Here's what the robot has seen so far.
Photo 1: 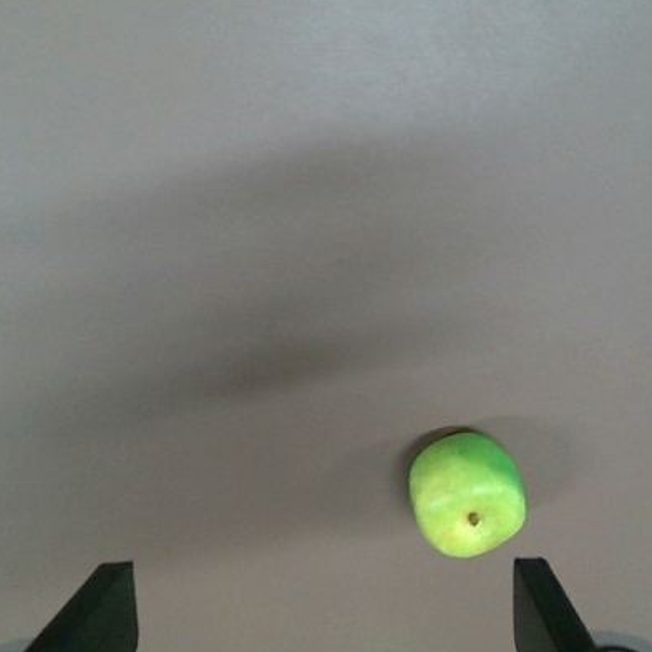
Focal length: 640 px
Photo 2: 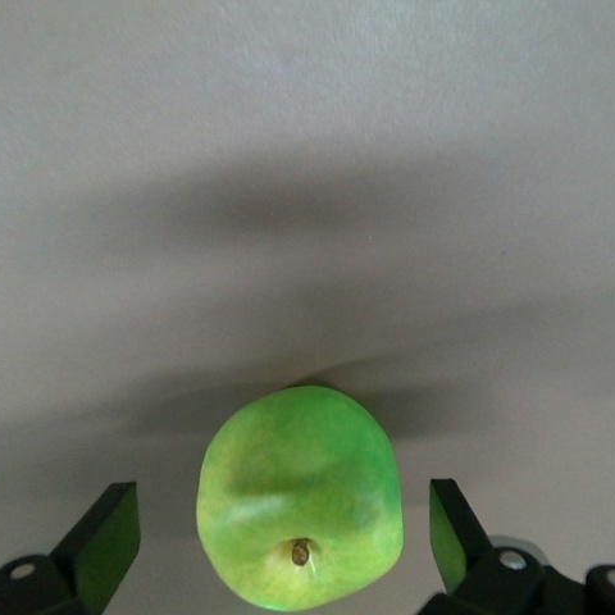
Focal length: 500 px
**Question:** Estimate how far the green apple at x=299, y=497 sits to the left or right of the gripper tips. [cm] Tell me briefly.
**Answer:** That's 0.5 cm to the right.

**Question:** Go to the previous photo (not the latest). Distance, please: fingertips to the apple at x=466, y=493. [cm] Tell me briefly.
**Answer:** It measures 26.8 cm.

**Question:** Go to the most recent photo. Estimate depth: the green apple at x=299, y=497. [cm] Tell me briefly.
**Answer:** I'd estimate 16.3 cm.

